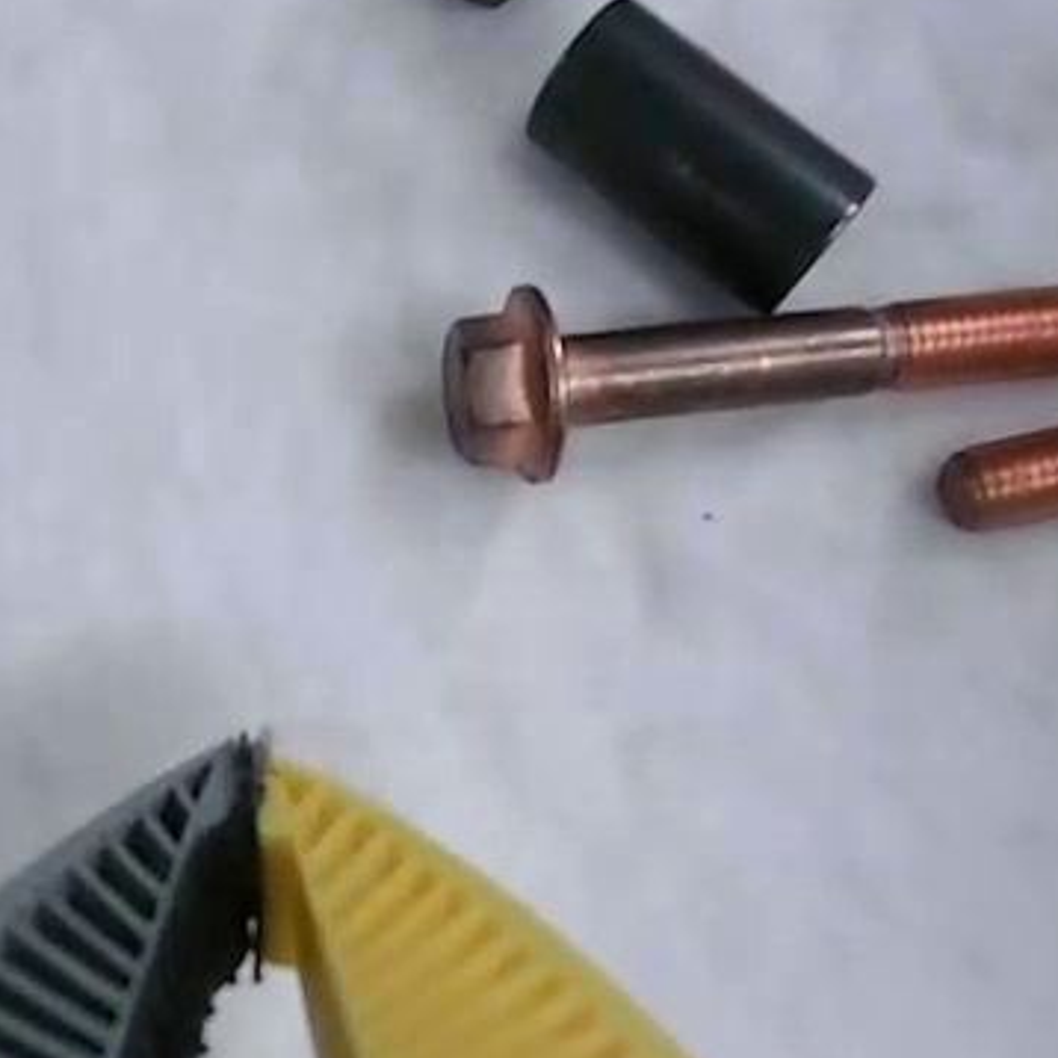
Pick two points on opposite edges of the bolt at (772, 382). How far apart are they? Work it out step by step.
Physical span ≈ 6.0 cm
Opposite edges: (444, 384), (994, 381)
Span in the image = √((994 - 444)² + (384 - 381)²) = 550 px
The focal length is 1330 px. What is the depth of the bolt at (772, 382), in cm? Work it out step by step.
Distance from the camera = focal length × physical span / span in the image = 1330 × 6.0 / 550 = 14.5 cm
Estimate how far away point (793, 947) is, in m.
0.14
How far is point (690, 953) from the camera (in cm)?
14.1
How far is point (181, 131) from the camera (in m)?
0.15
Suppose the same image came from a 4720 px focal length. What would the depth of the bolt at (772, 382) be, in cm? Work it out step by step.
Distance from the camera = focal length × physical span / span in the image = 4720 × 6.0 / 550 = 51.5 cm
